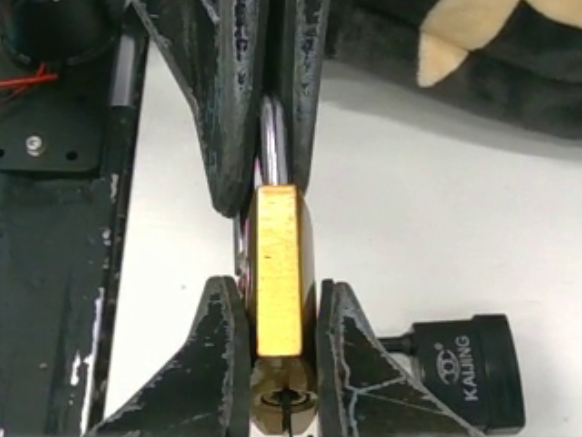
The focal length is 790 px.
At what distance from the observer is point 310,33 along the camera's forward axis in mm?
150

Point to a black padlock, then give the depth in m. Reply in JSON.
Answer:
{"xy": [470, 372], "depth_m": 0.372}

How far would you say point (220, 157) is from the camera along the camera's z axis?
0.503 feet

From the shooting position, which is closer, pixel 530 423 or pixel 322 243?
pixel 530 423

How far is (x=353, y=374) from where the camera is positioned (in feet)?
0.318

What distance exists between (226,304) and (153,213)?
31.4cm

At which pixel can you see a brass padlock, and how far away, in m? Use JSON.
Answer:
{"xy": [280, 250], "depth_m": 0.127}

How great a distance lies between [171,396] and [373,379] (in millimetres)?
24

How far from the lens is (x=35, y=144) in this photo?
43.5cm

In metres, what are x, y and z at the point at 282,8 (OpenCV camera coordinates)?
(-0.001, -0.040, 0.150)

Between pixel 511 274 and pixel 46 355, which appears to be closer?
pixel 46 355

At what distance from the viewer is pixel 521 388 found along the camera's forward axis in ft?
1.206

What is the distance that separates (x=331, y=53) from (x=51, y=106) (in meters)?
0.163

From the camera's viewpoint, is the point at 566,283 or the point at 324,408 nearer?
the point at 324,408

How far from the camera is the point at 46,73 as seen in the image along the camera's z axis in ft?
1.491

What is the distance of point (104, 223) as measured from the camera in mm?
427

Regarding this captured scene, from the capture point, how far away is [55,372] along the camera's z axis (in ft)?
1.265

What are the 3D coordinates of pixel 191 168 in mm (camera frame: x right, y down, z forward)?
(-56, -29, 449)
